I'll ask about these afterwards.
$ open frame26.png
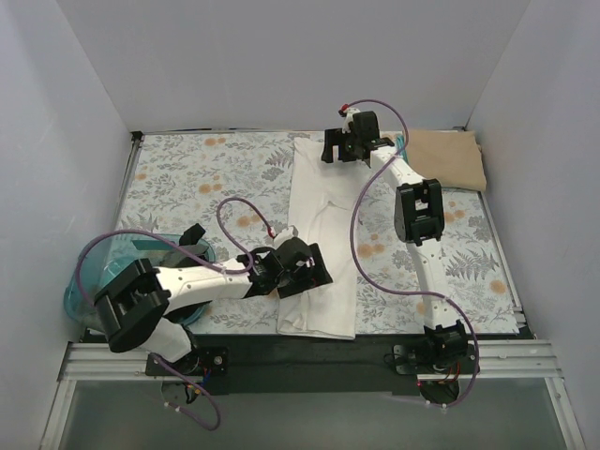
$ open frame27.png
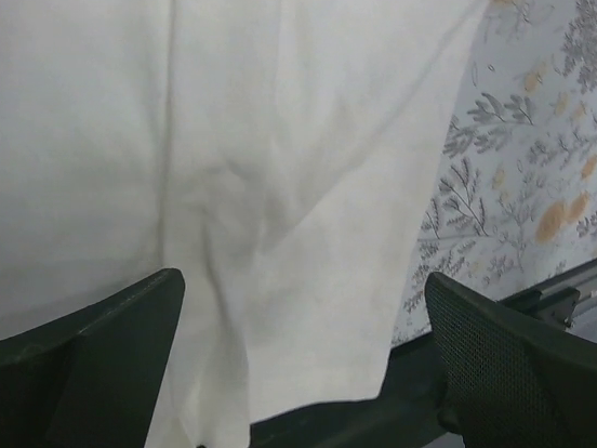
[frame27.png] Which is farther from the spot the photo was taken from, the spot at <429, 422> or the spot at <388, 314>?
the spot at <429, 422>

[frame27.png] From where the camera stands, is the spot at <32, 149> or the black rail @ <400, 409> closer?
the spot at <32, 149>

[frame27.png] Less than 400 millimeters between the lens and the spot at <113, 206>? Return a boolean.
true

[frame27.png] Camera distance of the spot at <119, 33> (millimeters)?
roughly 132 millimeters

